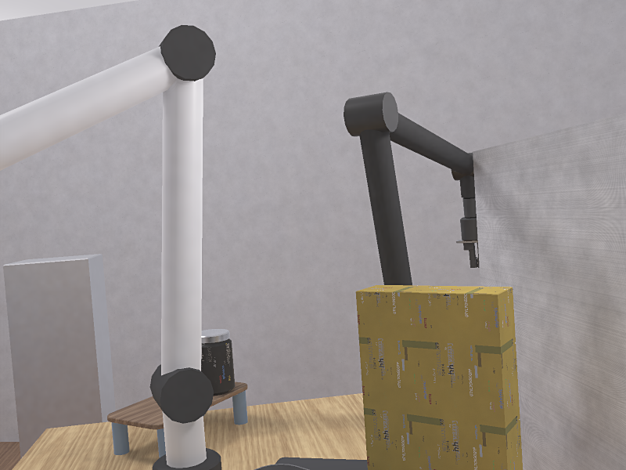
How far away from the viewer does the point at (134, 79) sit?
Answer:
84.3 cm.
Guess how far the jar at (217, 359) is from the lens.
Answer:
112.5 cm.
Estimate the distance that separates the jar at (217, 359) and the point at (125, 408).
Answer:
18.0 cm.
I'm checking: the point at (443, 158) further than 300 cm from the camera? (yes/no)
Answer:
No.
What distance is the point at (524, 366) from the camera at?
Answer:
117.4 cm.
